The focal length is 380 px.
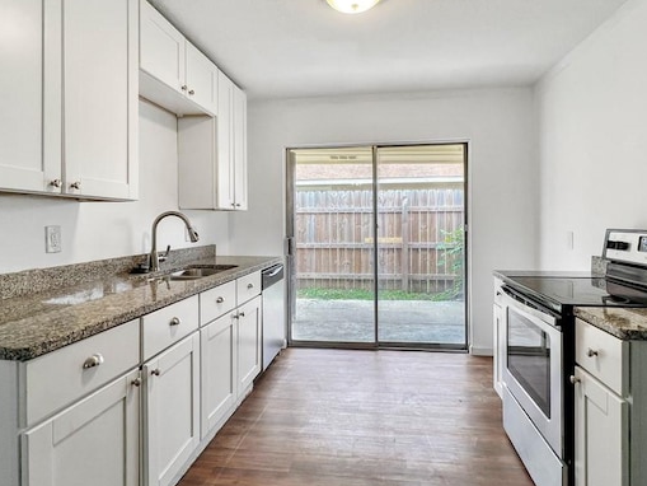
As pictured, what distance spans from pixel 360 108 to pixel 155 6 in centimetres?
193

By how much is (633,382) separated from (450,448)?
1.14 metres

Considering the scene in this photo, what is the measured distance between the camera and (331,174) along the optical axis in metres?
3.76

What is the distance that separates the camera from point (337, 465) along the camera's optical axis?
6.32 ft

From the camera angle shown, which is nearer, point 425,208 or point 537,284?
point 537,284

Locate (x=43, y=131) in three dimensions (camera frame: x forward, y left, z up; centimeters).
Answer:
(144, 103, 41)

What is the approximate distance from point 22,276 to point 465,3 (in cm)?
253

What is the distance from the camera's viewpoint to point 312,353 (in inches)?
140

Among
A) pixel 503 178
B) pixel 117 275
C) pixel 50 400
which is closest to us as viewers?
pixel 50 400

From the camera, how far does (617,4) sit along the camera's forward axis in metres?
2.01

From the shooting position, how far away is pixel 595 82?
2337mm

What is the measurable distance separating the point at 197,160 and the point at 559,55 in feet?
9.05

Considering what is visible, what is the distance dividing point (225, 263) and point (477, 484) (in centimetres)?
212

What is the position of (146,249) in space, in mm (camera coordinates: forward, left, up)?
(2561, 1155, -42)

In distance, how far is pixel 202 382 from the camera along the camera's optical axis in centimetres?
196

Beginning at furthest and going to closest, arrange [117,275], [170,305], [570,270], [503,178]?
[503,178] → [570,270] → [117,275] → [170,305]

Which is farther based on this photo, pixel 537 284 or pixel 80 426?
pixel 537 284

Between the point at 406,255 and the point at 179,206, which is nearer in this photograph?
the point at 179,206

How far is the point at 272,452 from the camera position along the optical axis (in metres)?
2.05

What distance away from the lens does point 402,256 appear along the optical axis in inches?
145

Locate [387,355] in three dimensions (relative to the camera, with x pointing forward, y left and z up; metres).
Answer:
(3.47, -0.58, -1.01)

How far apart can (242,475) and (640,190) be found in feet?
8.16

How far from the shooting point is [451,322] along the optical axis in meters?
3.68
